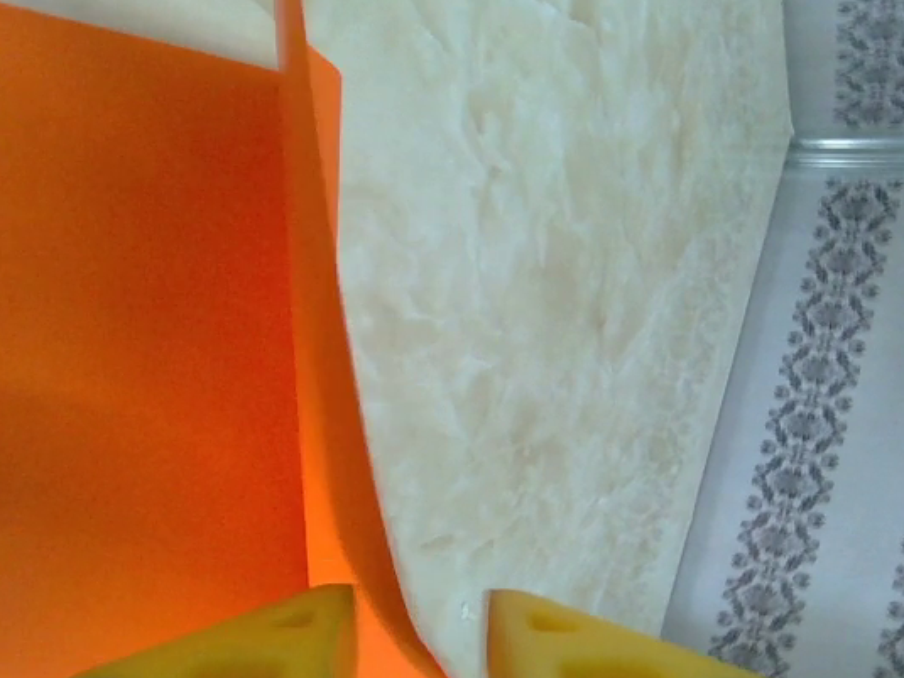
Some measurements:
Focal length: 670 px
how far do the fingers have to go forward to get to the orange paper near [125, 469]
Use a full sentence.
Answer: The along-axis distance from the fingertips to the orange paper near [125, 469] works out to 3.2 centimetres.
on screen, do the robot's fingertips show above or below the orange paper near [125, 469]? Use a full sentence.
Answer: In the camera image, the robot's fingertips are below the orange paper near [125, 469].
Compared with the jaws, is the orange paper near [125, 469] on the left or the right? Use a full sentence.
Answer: Relative to the end effector, the orange paper near [125, 469] falls on the left.
